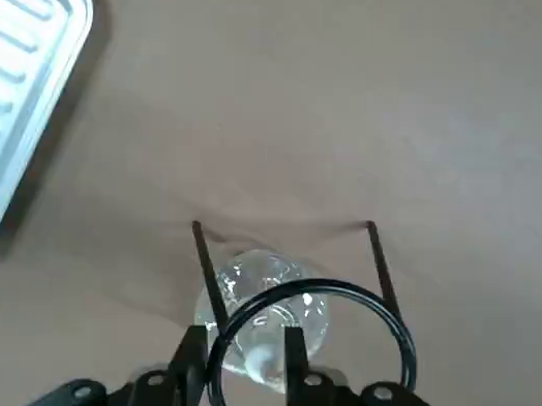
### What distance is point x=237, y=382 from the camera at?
11.2 inches

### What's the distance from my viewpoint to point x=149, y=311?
10.7 inches

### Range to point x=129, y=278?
10.5 inches

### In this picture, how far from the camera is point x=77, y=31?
9.2 inches

